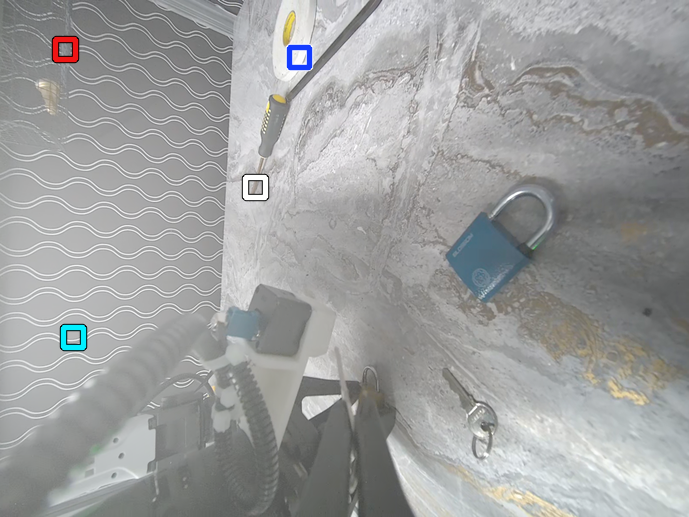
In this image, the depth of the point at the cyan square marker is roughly 599 mm.
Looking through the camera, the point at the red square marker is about 554 mm away.
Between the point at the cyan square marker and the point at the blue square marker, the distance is 661 mm.
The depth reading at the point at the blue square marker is 375 mm.
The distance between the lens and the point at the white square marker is 513 mm.
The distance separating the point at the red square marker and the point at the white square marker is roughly 451 mm.
